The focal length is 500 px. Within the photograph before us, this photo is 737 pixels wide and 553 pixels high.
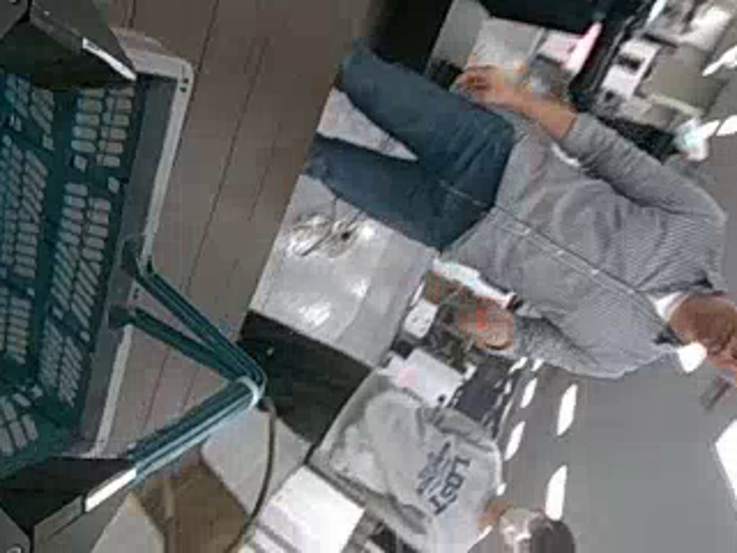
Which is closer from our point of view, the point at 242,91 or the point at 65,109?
the point at 65,109

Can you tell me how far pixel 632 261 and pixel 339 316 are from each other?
2.97 m

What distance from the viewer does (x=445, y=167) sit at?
118.6 centimetres

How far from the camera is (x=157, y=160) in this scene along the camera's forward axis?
28.8cm

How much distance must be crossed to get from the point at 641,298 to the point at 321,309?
2.57 metres

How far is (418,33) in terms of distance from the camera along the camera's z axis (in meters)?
2.07

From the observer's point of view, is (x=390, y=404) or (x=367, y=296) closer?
(x=390, y=404)

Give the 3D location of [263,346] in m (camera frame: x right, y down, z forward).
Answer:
(-0.412, 0.278, 1.980)

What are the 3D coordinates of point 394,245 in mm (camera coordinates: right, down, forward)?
(227, -262, 4224)

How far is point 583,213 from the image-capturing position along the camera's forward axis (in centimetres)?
109.4

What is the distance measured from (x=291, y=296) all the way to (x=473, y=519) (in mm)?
1650

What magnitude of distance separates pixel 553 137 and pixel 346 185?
0.50 metres

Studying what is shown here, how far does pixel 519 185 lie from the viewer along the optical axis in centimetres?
112.7

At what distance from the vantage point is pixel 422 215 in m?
1.22

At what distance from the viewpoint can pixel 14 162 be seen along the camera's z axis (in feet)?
1.13

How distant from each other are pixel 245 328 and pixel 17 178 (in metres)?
1.73

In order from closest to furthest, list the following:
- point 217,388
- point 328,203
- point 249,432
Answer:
1. point 217,388
2. point 328,203
3. point 249,432

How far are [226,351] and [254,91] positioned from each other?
369 mm

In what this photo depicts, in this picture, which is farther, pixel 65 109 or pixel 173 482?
pixel 173 482

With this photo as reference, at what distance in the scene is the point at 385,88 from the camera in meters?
1.19

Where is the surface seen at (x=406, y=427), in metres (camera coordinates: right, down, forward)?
(0.138, 0.545, 1.792)

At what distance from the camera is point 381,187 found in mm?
1236

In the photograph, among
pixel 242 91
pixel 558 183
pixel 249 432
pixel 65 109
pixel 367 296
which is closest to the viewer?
pixel 65 109
